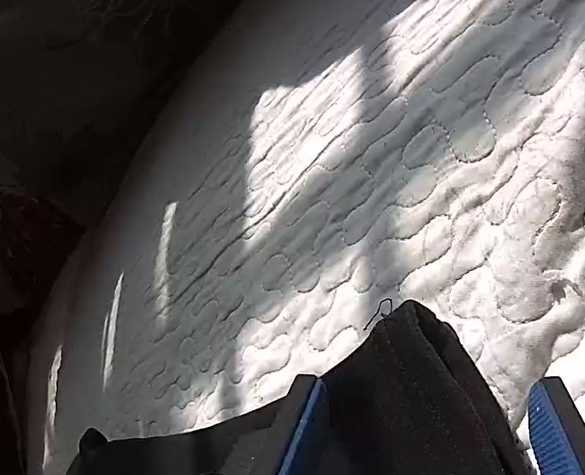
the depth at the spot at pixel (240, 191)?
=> 0.306 m
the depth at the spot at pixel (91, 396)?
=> 0.457 m
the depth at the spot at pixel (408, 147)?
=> 0.203 m
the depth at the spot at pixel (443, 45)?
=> 0.200 m
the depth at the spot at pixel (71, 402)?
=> 0.524 m
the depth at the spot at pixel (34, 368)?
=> 0.823 m
